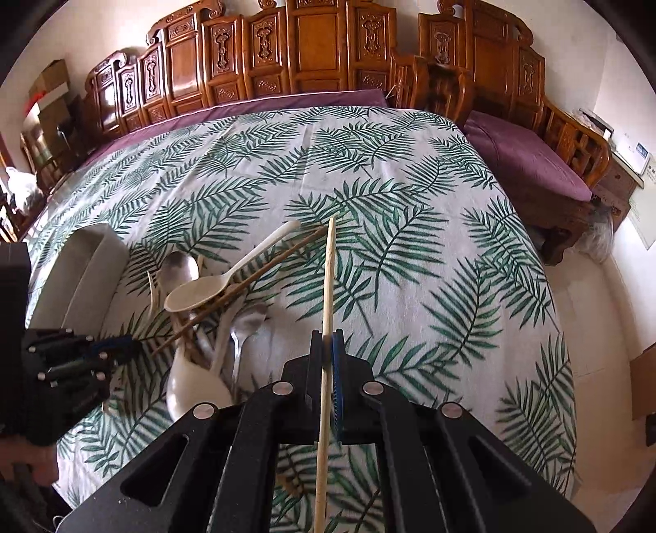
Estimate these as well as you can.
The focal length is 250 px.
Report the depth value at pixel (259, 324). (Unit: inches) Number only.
7.9
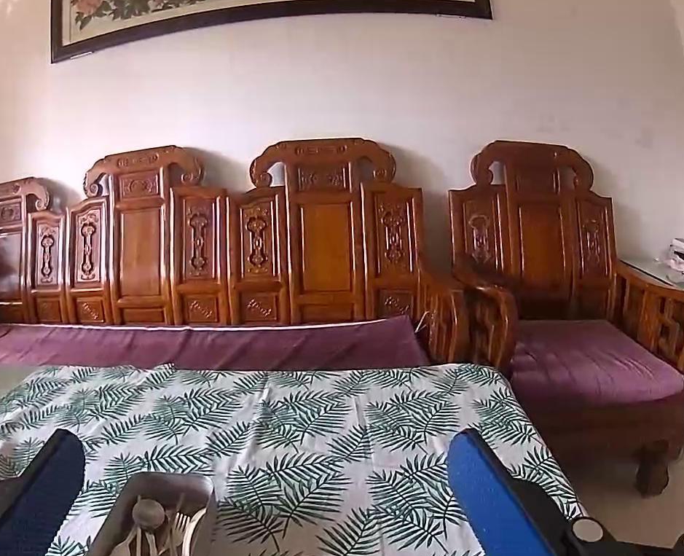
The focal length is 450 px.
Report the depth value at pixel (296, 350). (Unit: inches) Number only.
52.0
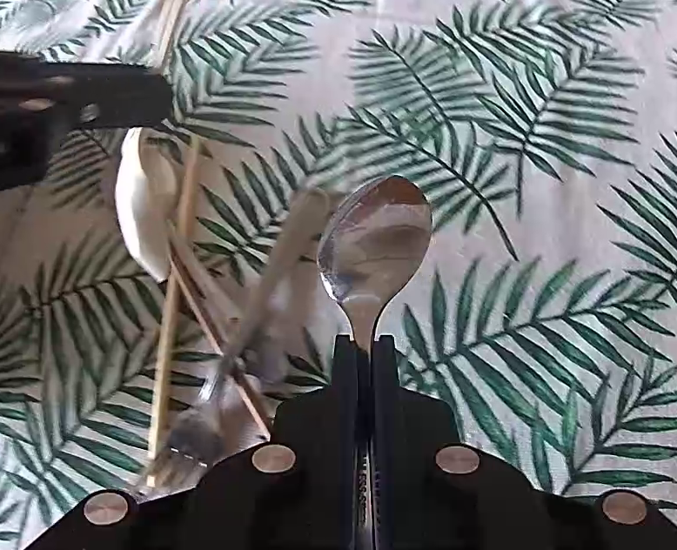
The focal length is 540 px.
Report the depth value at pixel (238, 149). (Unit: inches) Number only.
11.5
